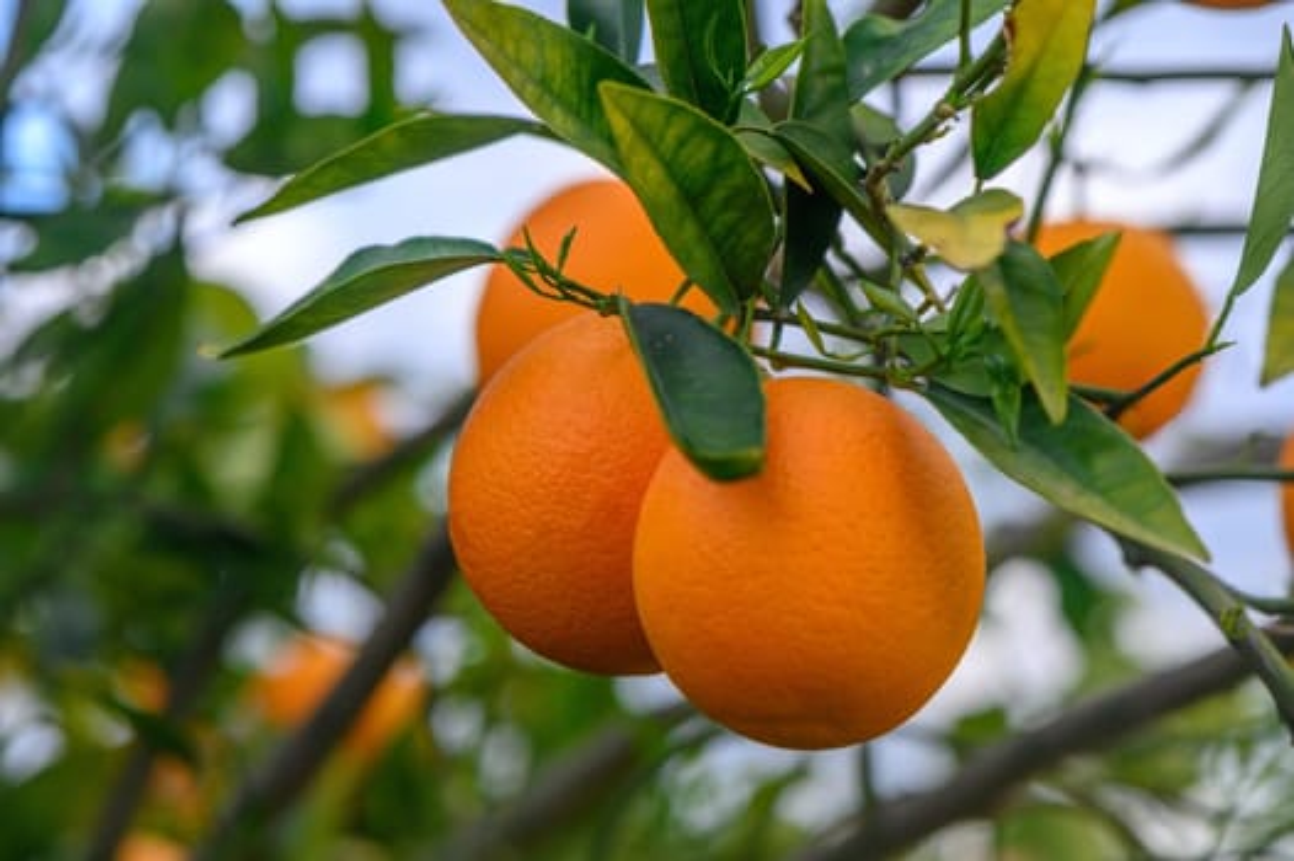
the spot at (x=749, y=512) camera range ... 23.8 inches.
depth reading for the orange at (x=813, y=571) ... 23.5 inches.
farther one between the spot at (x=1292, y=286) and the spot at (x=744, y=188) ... The spot at (x=1292, y=286).
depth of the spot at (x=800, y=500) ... 23.7 inches.
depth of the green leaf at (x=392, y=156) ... 26.4 inches.
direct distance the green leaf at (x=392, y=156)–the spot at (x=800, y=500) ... 5.3 inches.
